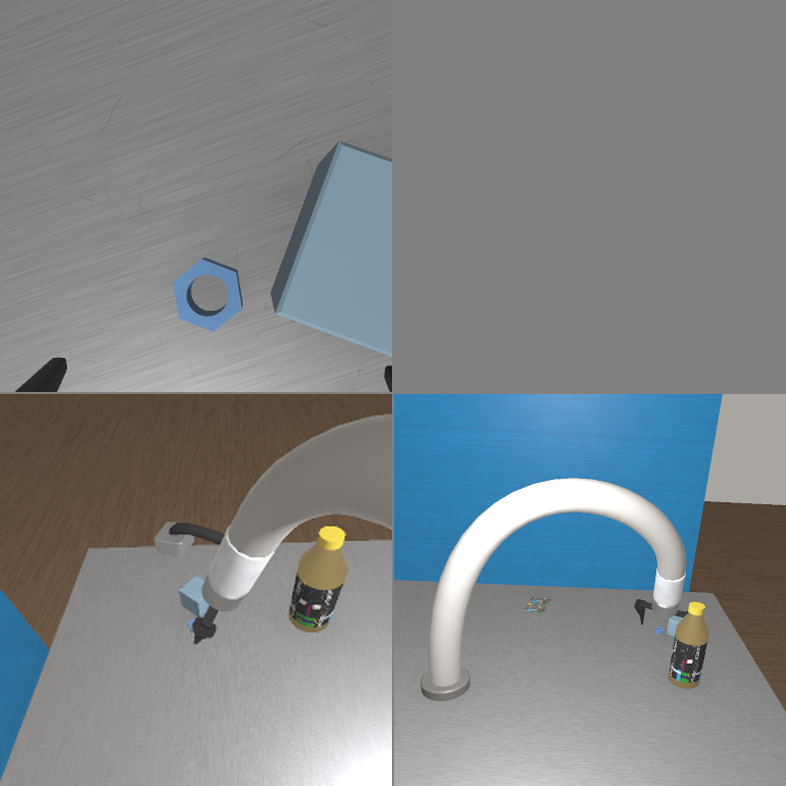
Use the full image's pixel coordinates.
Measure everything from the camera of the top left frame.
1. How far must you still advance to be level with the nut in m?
0.017 metres
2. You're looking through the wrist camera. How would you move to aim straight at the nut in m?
left 0.010 metres, up 0.009 metres
